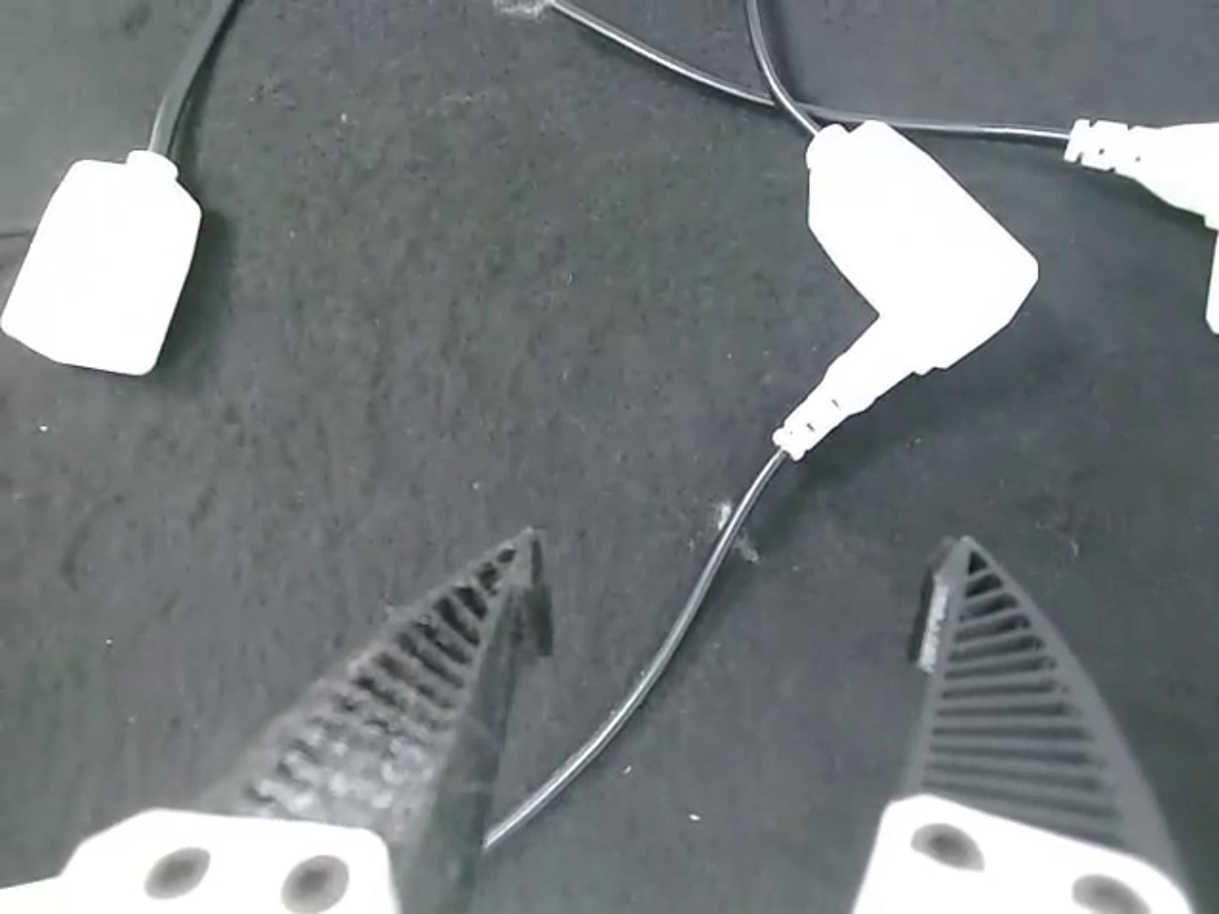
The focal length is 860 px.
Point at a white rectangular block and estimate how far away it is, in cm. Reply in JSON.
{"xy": [101, 258], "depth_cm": 21.4}
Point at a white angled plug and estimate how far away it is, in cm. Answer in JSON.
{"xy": [915, 258], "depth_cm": 18.2}
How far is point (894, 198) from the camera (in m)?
0.184
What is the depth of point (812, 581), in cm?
19.0
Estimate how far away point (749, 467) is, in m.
0.197
